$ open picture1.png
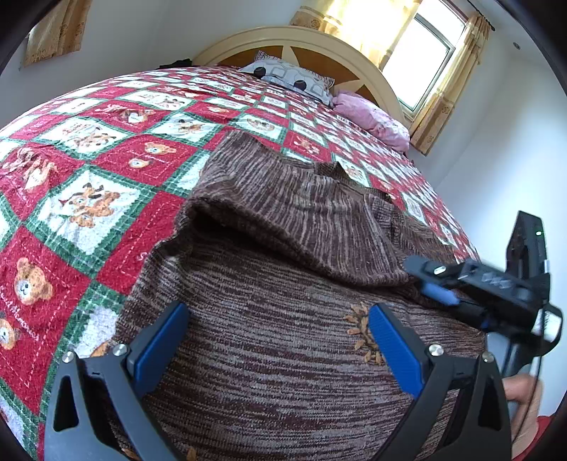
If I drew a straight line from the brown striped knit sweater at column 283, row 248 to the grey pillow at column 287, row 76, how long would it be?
1284 mm
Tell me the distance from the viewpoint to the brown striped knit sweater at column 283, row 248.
138 mm
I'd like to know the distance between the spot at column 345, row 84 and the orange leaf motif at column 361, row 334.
1600 mm
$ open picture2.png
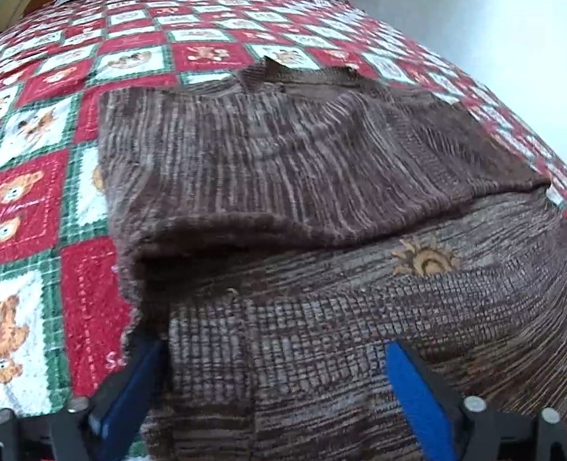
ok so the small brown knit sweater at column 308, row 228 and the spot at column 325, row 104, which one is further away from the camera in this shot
the spot at column 325, row 104
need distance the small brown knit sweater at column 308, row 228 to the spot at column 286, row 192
30 mm
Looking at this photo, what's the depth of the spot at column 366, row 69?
353 mm
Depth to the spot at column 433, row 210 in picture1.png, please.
508 mm
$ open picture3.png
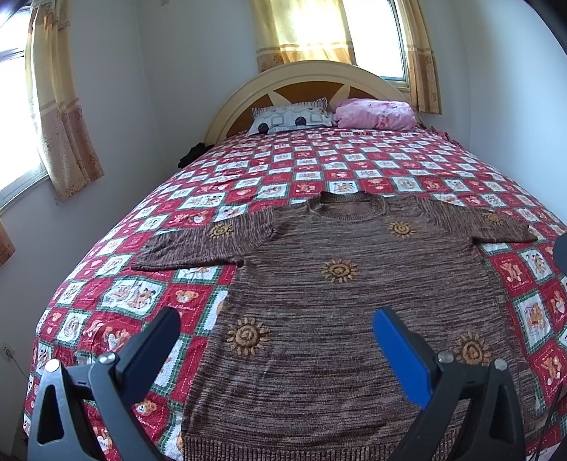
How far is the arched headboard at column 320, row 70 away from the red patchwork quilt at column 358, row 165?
1180 mm
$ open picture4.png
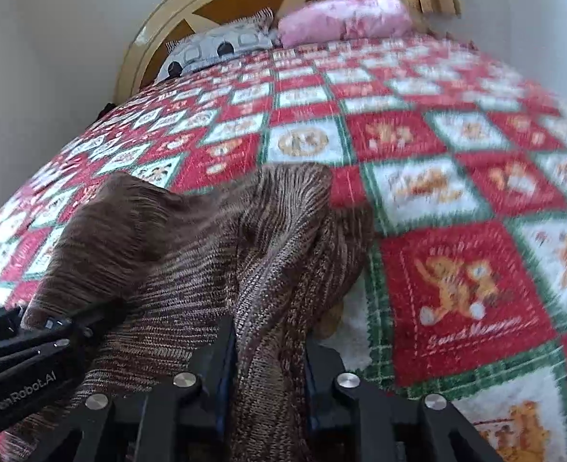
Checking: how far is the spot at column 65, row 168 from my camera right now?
567 mm
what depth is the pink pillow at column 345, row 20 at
940 mm
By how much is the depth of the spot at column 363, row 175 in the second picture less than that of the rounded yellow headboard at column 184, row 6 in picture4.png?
1025 mm
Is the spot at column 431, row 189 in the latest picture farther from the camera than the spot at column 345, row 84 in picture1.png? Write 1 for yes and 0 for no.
0
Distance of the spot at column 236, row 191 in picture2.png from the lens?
151 mm
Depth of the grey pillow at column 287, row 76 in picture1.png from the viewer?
991 mm
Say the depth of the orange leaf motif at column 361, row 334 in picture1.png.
130 mm
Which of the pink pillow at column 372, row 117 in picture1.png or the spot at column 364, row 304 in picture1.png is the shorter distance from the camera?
the spot at column 364, row 304 in picture1.png
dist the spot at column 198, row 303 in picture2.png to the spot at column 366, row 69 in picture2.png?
372 mm
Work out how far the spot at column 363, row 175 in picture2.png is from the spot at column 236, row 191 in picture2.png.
83 mm
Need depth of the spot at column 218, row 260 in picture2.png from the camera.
127 mm
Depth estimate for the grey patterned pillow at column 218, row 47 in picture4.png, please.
1152 mm
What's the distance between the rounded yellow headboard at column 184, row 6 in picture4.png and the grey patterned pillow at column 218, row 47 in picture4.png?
466 mm
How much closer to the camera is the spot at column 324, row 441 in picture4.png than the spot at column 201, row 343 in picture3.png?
180 mm
